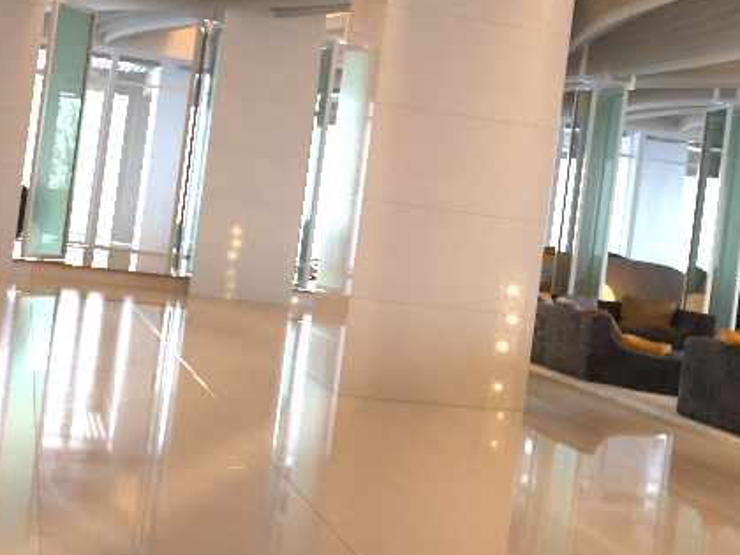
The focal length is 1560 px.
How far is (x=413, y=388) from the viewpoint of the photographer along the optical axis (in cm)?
1012

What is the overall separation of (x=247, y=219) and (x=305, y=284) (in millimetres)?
1171

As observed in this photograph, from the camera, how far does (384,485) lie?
21.9ft

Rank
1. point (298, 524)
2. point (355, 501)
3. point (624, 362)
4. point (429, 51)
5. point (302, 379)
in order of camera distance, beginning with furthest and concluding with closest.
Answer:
point (624, 362)
point (302, 379)
point (429, 51)
point (355, 501)
point (298, 524)

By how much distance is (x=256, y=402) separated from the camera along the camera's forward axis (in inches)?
359

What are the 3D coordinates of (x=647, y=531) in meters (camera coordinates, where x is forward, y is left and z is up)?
(6.26, -1.12, -1.02)

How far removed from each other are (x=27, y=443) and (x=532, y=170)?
4.47m

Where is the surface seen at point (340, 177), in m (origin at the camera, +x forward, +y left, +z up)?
(10.75, 0.19, 0.69)

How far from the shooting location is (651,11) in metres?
18.0

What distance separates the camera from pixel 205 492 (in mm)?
6062

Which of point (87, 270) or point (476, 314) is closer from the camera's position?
point (476, 314)

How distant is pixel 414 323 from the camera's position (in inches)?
397

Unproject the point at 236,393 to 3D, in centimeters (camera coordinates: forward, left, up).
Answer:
(945, 78, -69)

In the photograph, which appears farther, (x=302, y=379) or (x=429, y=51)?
(x=302, y=379)

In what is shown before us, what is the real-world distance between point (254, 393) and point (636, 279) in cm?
1488

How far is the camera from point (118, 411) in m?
8.09

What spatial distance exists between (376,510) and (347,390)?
156 inches

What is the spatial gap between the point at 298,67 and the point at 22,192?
13.0 ft

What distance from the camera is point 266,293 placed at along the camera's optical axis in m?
19.6

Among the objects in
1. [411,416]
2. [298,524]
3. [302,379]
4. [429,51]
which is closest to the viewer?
[298,524]

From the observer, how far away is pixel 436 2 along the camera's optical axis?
32.8 feet

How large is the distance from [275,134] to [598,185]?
183 inches

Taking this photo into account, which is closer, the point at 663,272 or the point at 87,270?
the point at 87,270
